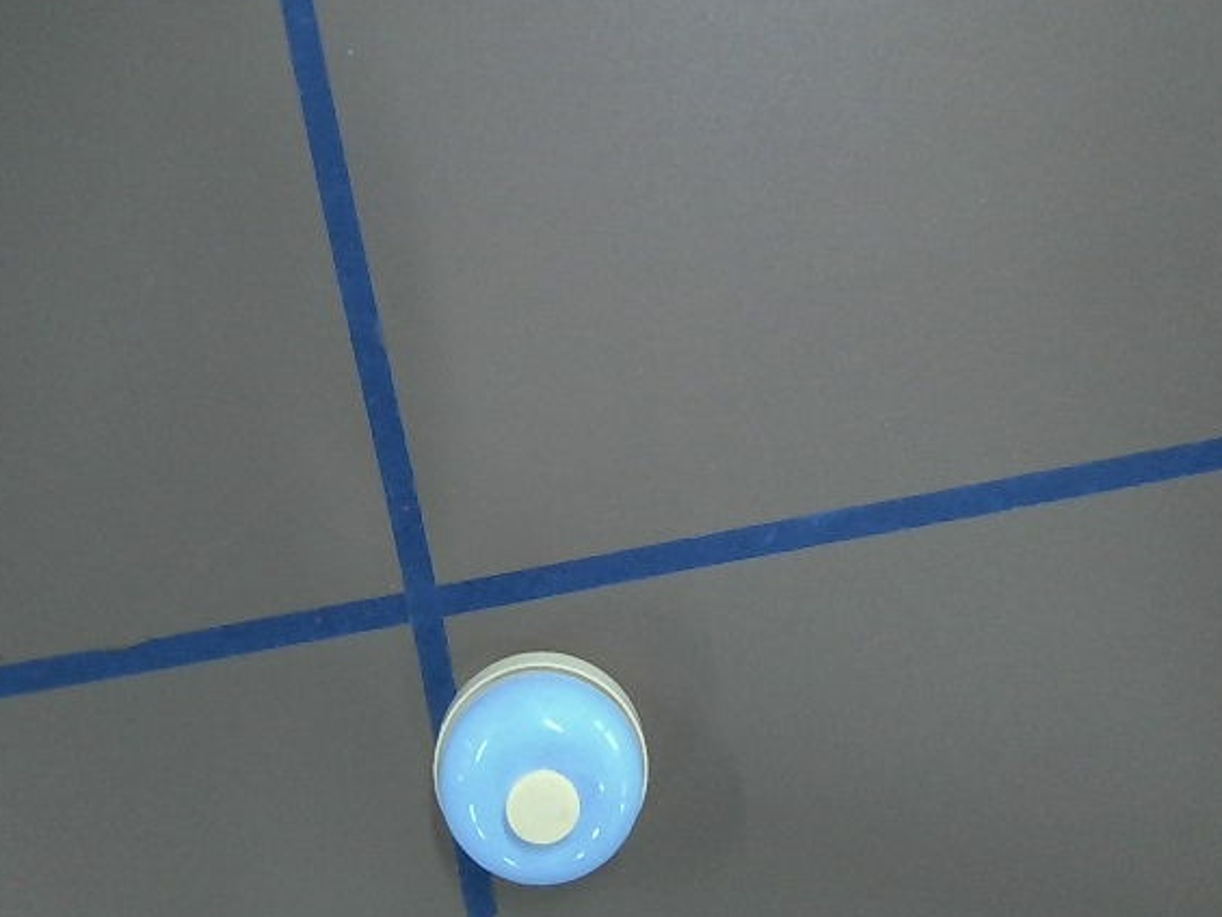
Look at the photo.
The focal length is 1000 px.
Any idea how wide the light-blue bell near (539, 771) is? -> Something like 0.061 meters.
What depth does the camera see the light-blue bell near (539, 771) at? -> Close to 0.270 meters.
